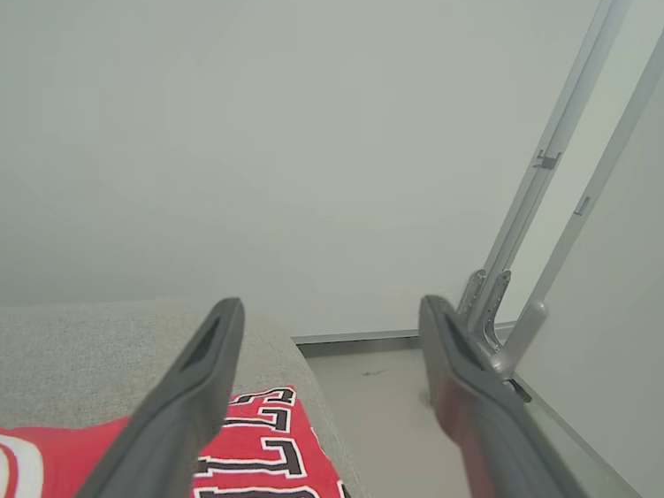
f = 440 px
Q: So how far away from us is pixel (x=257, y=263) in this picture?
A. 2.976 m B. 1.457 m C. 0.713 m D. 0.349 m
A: C.
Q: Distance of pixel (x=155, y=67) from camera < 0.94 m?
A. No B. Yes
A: B.
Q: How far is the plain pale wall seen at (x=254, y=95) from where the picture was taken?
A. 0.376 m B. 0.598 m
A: B.
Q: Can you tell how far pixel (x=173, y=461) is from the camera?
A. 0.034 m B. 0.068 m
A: B.
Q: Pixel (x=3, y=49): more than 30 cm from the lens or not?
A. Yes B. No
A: A.
